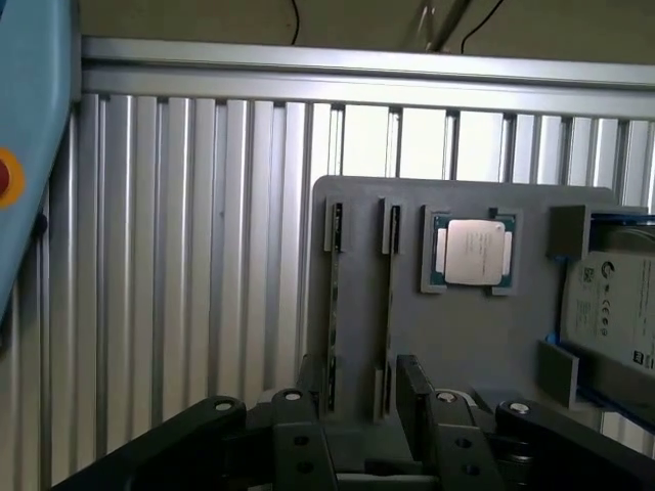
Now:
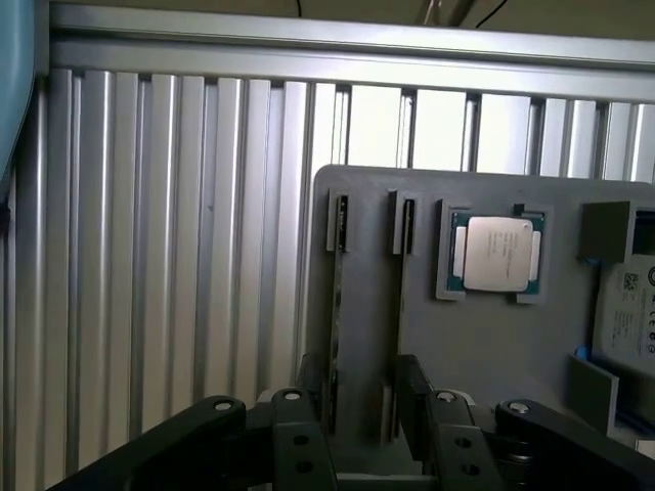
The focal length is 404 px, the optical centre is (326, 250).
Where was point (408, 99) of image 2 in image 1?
[395, 116]
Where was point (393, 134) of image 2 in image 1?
[382, 147]
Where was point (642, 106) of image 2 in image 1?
[601, 120]
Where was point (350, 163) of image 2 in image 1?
[344, 173]
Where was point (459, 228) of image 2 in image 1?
[440, 230]
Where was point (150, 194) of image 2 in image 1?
[168, 203]
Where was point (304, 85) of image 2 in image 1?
[303, 105]
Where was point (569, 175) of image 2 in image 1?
[538, 180]
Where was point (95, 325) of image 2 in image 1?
[121, 319]
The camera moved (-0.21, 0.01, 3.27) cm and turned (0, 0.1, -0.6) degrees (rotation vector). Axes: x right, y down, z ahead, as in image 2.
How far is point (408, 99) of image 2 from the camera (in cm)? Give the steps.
In image 1: (395, 116)
Lens distortion: small
Without the rotation = (395, 116) rotated by (0, -0.1, 0.6) degrees = (396, 117)
Disparity in y = 117 - 99 = 18 px
Pixels from centre = 117 - 250 = -133 px
Depth = (focal length · move down - pixels from centre · move ahead) / disparity = (404 · 0.01 - (-133) · 3.27) / 18 = (4.04 - (-434.91)) / 18 = 438.95 / 18 = 24.4 cm
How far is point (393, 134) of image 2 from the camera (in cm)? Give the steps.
In image 1: (382, 147)
Lens distortion: small
Without the rotation = (382, 147) rotated by (0, -0.1, 0.6) degrees = (382, 148)
Disparity in y = 148 - 134 = 14 px
Pixels from centre = 148 - 250 = -102 px
Depth = (focal length · move down - pixels from centre · move ahead) / disparity = (404 · 0.01 - (-102) · 3.27) / 14 = (4.04 - (-333.54)) / 14 = 337.58 / 14 = 24.1 cm
